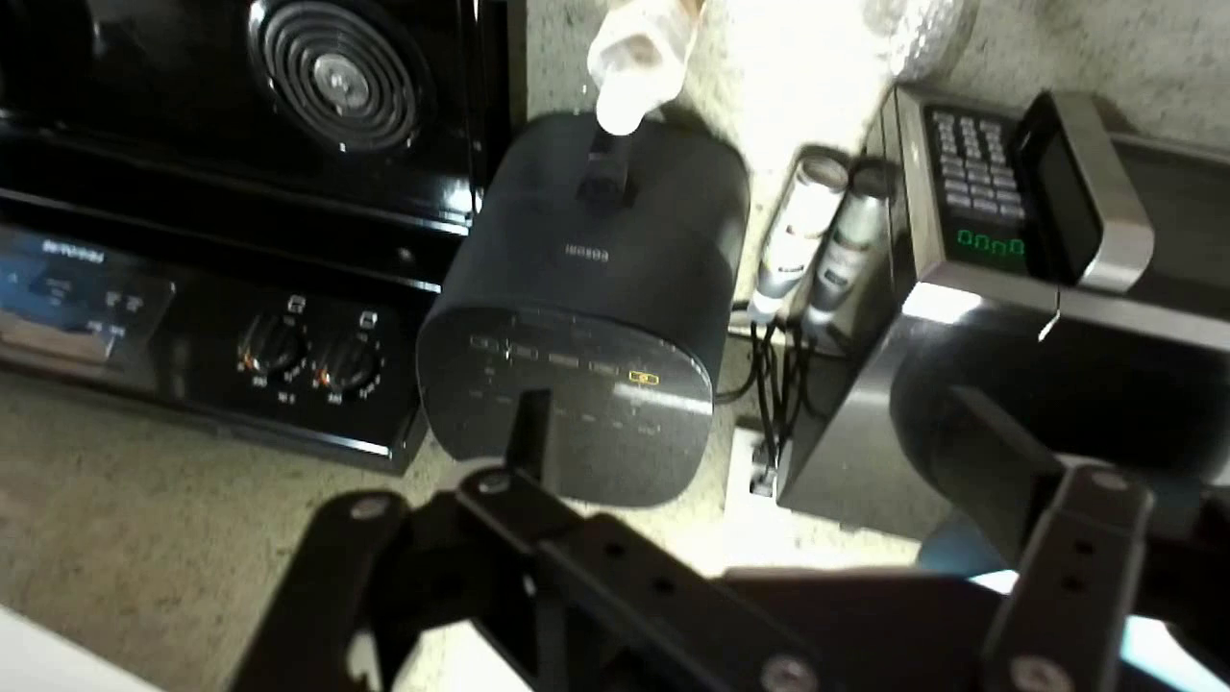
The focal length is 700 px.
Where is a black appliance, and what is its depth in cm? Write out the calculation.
Position in the image: (577, 289)
Endpoints: (447, 274), (728, 326)
Size in pixels = √((728 − 447)² + (326 − 274)²) = 286 px
Actual size ≈ 24.4 cm
Depth = focal length × actual size / size in pixels = 700 × 24.4 / 286 = 59.7 cm
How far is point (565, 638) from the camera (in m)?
0.099
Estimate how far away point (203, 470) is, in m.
0.726
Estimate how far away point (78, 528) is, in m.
0.680
